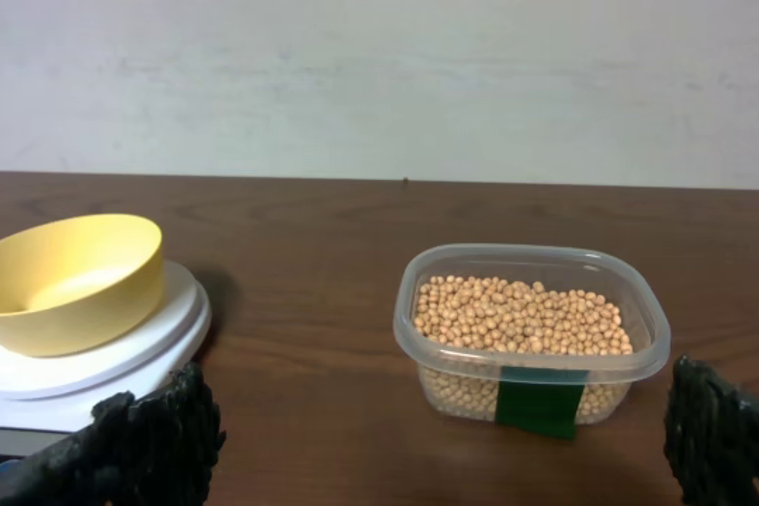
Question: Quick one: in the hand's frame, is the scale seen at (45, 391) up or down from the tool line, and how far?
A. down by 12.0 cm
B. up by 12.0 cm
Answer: A

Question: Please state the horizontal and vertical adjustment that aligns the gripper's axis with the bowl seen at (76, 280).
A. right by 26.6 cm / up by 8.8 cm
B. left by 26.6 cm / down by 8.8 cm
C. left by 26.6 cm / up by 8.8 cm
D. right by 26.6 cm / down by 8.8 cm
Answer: B

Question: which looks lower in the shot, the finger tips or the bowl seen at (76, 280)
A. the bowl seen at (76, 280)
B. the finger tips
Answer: B

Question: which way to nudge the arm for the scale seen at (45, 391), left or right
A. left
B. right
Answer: A

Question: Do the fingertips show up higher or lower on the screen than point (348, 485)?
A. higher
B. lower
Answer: A

